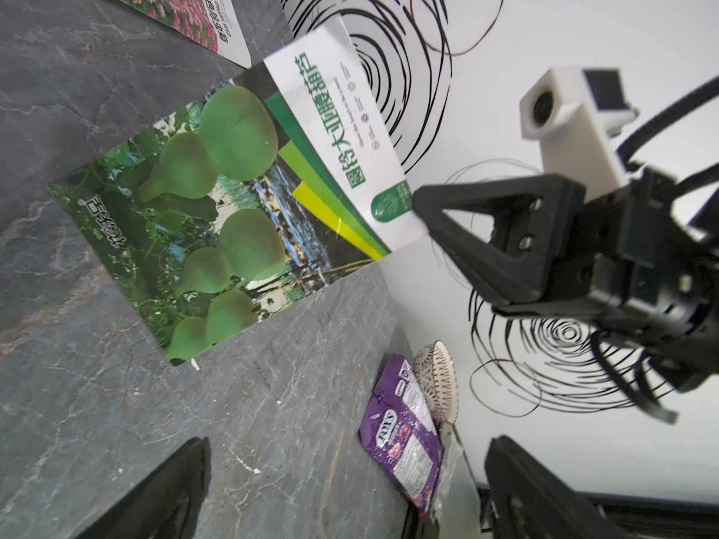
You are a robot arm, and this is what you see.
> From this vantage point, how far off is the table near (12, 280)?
13.1 cm
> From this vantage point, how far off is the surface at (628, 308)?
13.5 cm
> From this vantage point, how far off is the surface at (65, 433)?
13.5 cm
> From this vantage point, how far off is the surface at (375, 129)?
16.2 cm
